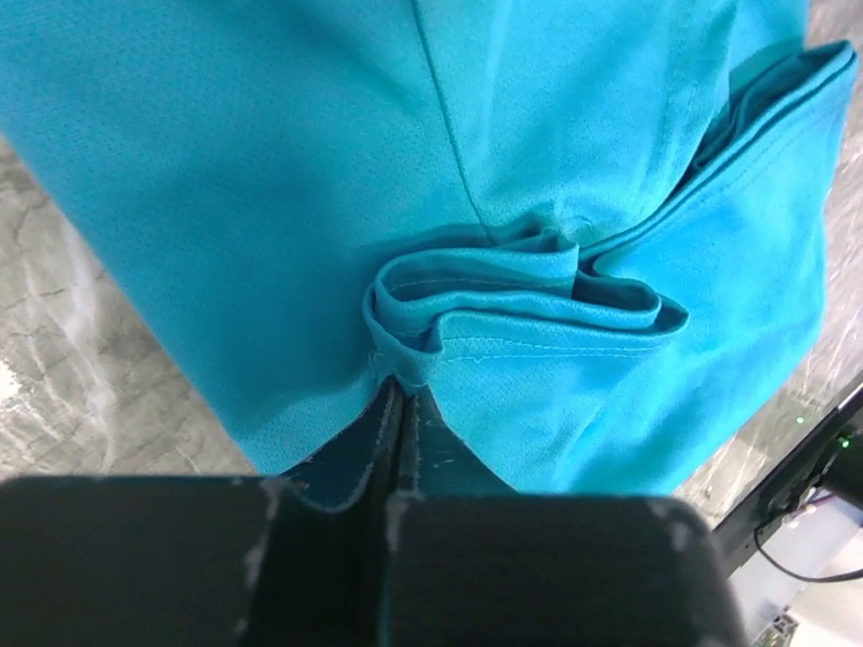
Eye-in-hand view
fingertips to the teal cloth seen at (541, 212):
0.062 m
